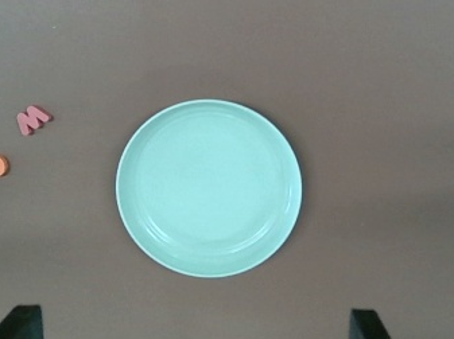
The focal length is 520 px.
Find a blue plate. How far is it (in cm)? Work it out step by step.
Pixel: (209, 186)
Edge pixels: (116, 188), (301, 188)
Size in pixels = 301 - 116 = 185 px
Actual size ~ 19.7 cm
Distance from the camera = focal length * actual size / size in pixels = 520 * 19.7 / 185 = 55.4 cm
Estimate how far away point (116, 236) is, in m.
0.594
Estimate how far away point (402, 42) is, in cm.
54.2
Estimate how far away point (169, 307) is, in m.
0.608
